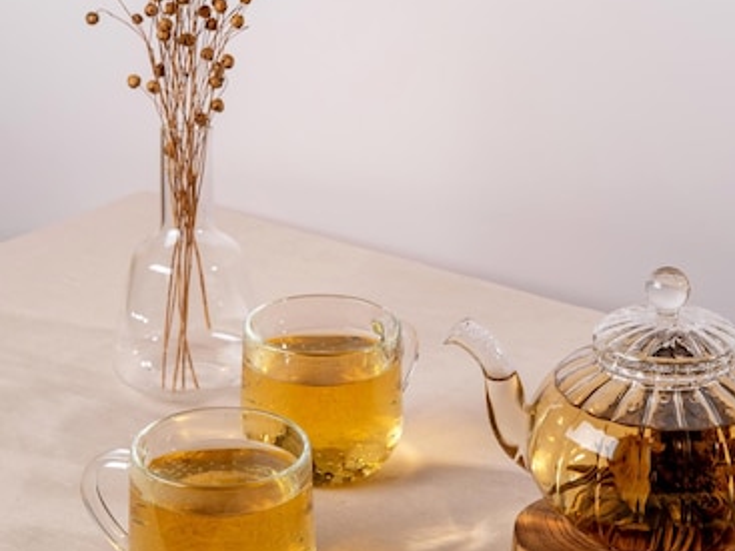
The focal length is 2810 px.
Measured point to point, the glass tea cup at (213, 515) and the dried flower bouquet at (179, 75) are 0.3 m apart.
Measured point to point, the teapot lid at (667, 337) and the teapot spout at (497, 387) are 0.1 m apart.
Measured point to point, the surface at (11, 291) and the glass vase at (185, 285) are 0.2 m apart.
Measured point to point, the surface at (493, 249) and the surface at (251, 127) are 0.2 m apart.
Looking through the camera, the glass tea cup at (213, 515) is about 1.3 m away.
